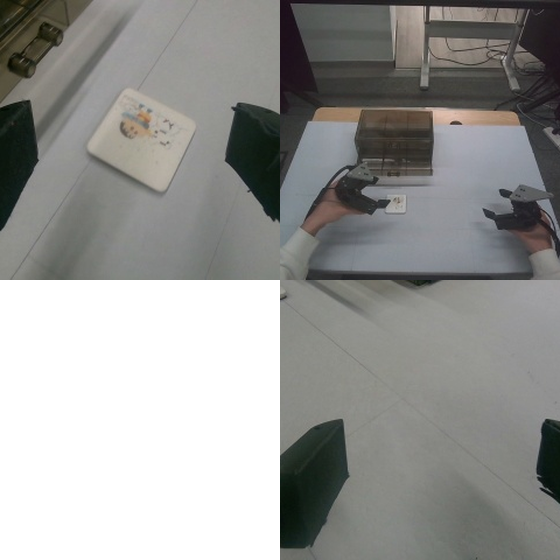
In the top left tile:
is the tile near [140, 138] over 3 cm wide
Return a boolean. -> true
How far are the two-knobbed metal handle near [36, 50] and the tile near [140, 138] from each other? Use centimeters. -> roughly 8.1 cm
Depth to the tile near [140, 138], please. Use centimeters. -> roughly 16.7 cm
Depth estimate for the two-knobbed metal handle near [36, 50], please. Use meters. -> roughly 0.132 m
